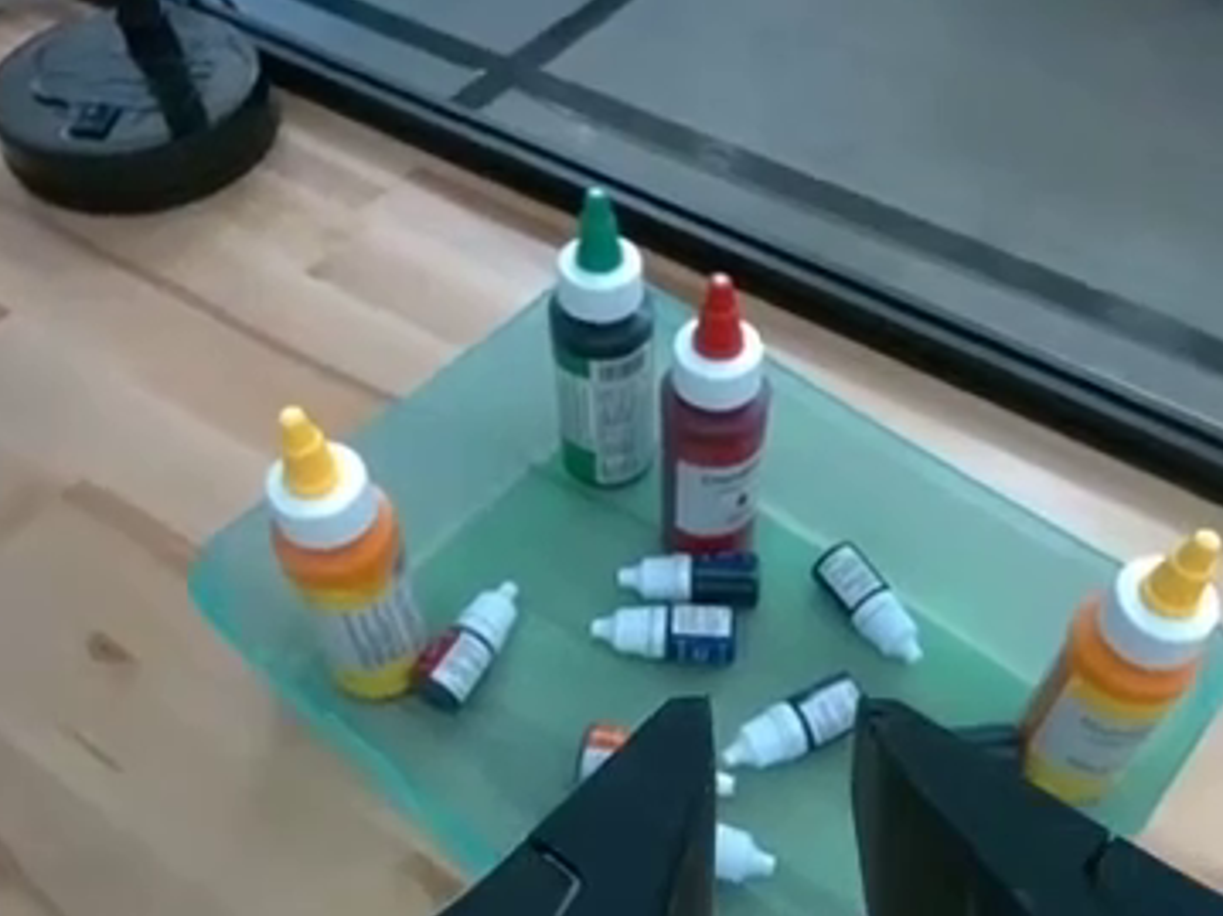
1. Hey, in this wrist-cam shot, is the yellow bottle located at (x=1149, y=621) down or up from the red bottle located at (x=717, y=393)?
down
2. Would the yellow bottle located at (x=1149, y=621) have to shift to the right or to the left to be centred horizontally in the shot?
left
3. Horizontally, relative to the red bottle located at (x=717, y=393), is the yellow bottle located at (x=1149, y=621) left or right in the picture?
right
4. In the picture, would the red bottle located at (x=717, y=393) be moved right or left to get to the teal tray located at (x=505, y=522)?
left
